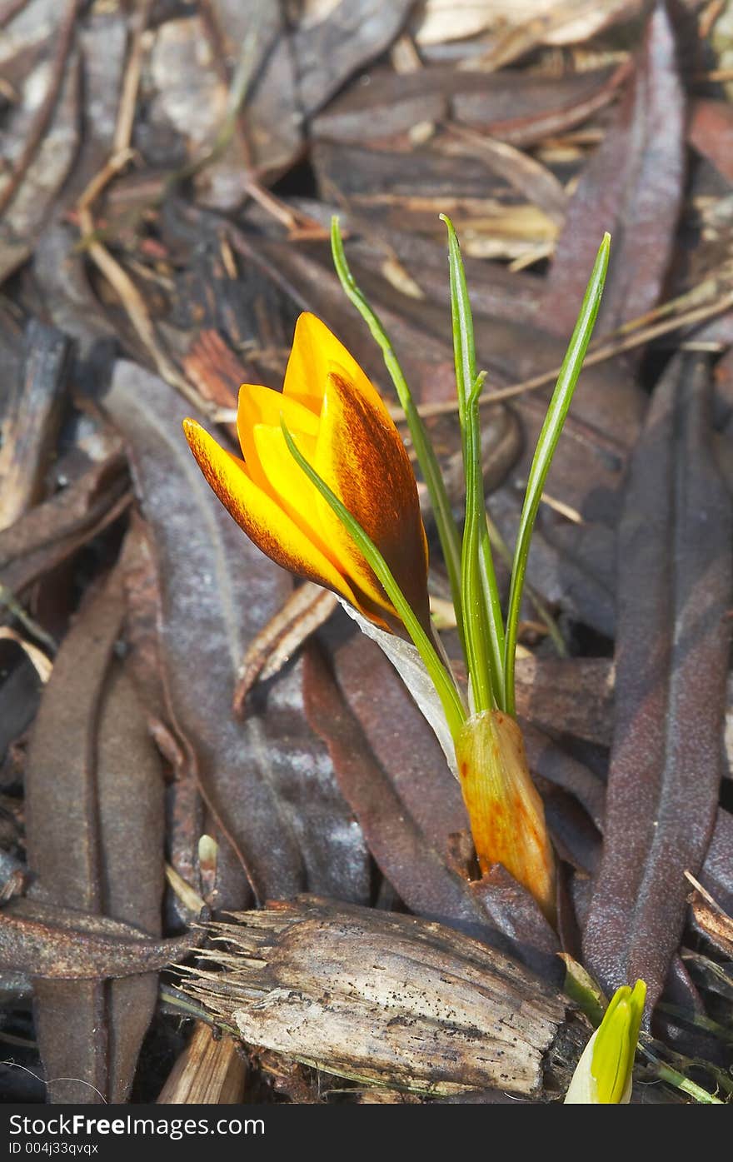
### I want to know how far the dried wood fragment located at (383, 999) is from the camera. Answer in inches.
6.8

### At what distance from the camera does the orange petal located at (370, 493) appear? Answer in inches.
6.3

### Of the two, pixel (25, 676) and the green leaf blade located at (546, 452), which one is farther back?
pixel (25, 676)

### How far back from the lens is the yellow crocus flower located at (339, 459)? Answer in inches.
6.2

